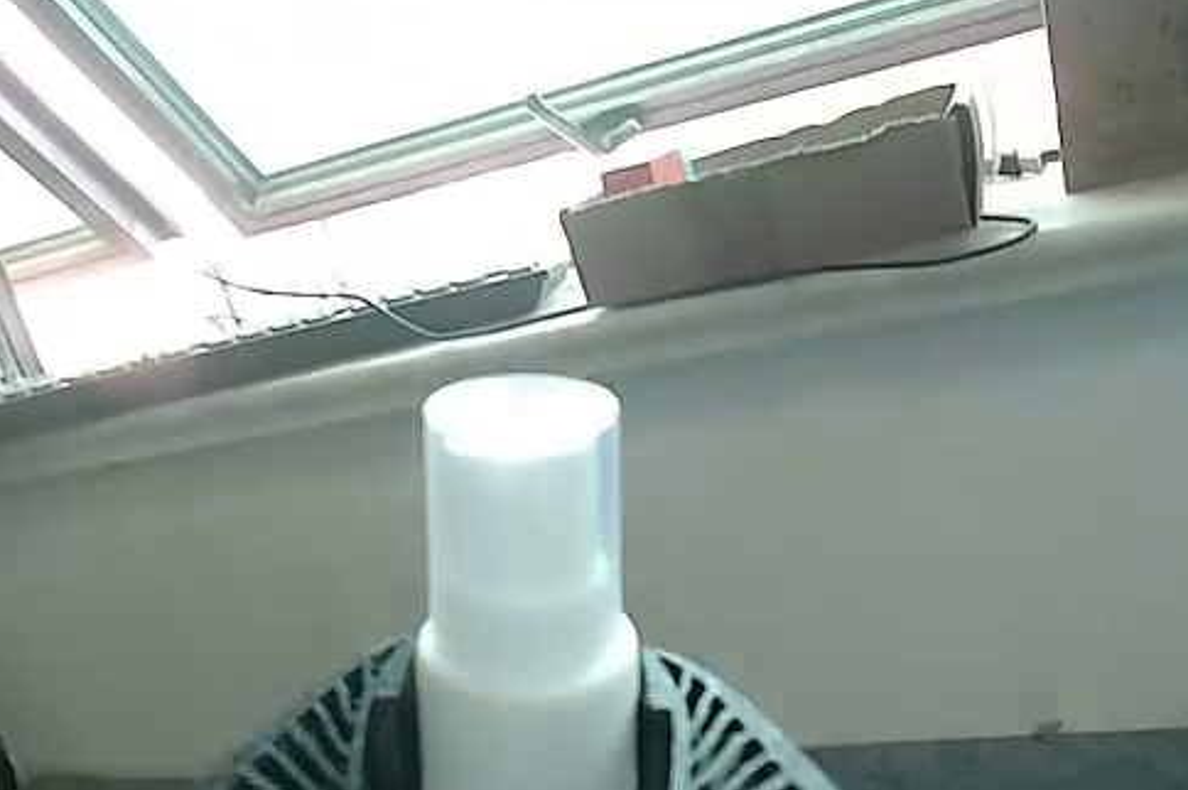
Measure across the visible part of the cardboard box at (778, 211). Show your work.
True size ~ 17.9 cm
Opposite edges: (580, 273), (979, 150)
Size in the image = sqrt((979 - 580)**2 + (273 - 150)**2) = 418 px
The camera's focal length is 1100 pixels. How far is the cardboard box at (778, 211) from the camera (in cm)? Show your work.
Depth = focal length * true size / size in the image = 1100 * 17.9 / 418 = 47.1 cm
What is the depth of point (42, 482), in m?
0.71
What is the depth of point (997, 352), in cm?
49.7
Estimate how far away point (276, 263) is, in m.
1.16
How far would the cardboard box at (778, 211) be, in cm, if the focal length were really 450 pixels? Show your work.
Depth = focal length * true size / size in the image = 450 * 17.9 / 418 = 19.3 cm
